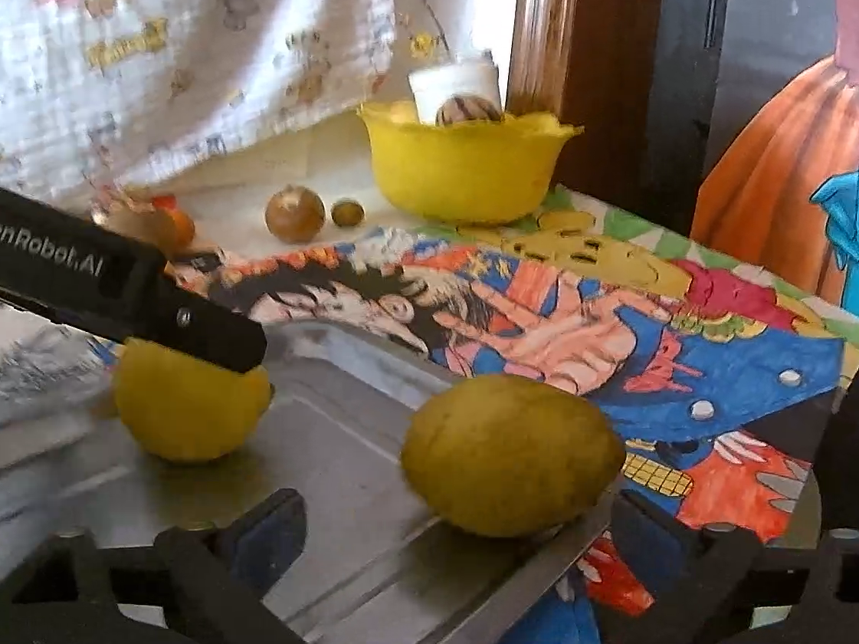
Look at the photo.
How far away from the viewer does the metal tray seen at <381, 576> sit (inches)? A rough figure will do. 7
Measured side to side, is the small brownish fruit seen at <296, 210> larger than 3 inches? nope
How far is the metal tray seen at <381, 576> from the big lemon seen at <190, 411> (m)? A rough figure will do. 0.09
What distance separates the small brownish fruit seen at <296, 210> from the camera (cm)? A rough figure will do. 44
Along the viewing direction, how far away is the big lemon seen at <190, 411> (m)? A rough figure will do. 0.19
